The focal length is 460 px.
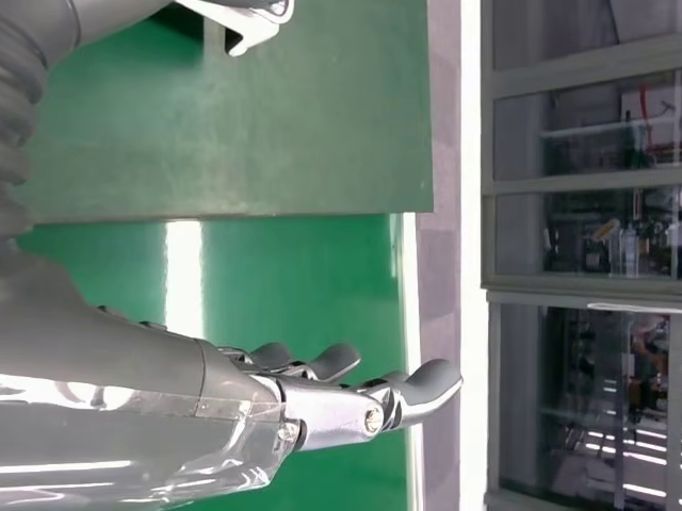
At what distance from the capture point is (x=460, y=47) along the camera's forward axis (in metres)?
2.537

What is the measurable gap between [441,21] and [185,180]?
7.804 ft

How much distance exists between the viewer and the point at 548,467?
292.6cm

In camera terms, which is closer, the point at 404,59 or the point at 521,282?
the point at 404,59

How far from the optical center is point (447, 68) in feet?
7.955

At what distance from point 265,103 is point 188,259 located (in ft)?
0.522

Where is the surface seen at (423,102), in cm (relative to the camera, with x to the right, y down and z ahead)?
(11.8, -21.9, 65.9)

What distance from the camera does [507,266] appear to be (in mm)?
2809

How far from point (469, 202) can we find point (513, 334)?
0.895 meters

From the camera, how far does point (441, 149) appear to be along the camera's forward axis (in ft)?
8.038

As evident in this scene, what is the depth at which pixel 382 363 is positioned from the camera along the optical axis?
0.701m

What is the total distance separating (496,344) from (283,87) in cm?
273.4

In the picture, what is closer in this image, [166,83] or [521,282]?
[166,83]

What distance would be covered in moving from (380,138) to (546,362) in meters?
2.748

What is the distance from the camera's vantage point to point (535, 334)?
2856mm

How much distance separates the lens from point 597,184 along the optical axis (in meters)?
2.442

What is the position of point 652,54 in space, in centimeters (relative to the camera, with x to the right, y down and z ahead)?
(154.4, -99.6, 226.8)

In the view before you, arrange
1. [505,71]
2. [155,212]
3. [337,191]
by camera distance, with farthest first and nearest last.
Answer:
1. [505,71]
2. [337,191]
3. [155,212]

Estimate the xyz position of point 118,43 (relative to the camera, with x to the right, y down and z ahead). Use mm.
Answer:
(-151, -145, 310)

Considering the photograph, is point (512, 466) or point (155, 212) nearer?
point (155, 212)

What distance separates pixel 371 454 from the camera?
2.306 feet

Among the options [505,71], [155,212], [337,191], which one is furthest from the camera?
[505,71]

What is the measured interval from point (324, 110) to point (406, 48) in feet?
0.683
